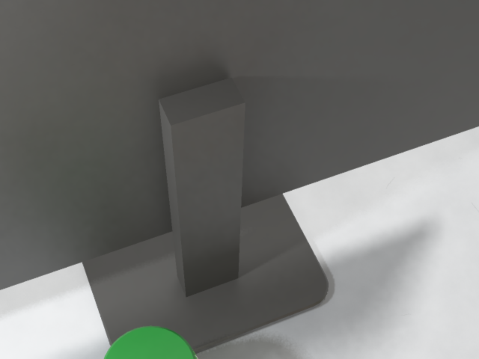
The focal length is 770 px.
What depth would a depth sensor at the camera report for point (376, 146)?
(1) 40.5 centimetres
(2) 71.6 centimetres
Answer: 2
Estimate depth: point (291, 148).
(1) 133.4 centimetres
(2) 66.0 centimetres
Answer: 2
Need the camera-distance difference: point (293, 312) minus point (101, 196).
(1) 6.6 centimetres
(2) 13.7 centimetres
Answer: 2
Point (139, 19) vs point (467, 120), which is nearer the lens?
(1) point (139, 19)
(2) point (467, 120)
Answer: 1
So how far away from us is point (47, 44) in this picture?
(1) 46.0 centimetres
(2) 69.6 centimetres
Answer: 1
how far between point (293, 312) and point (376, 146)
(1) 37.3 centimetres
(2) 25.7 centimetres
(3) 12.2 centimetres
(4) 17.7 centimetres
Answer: 4
